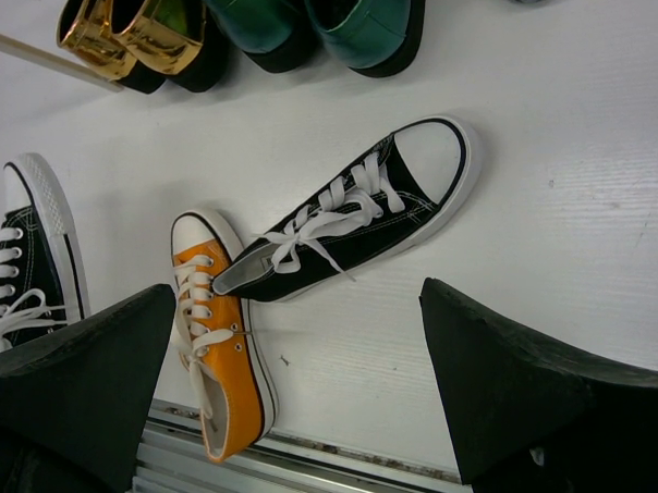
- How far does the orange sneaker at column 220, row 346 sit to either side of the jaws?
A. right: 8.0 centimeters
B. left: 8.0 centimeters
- B.
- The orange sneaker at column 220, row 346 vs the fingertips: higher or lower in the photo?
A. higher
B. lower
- B.
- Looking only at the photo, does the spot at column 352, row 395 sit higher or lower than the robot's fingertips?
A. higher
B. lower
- B.
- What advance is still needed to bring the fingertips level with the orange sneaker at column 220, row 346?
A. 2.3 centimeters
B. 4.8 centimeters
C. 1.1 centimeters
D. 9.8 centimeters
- D.
